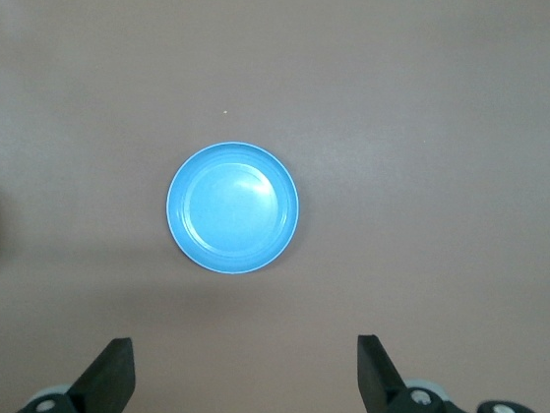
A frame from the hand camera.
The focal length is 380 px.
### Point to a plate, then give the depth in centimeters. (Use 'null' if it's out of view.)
column 233, row 206, 57.9 cm

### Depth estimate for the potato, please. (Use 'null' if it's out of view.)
null

